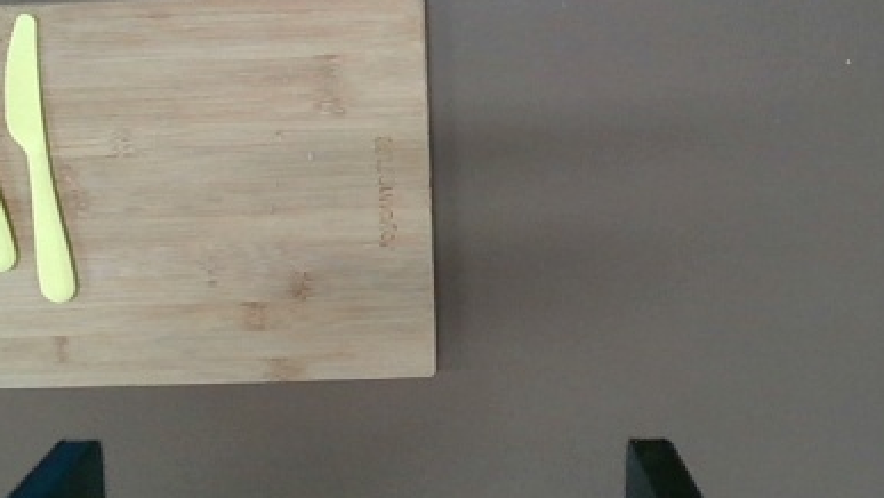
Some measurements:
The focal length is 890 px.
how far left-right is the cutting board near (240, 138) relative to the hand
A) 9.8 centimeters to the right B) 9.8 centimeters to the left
B
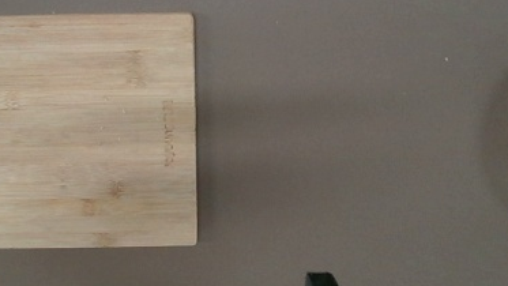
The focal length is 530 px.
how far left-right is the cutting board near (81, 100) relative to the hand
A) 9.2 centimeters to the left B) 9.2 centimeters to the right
A
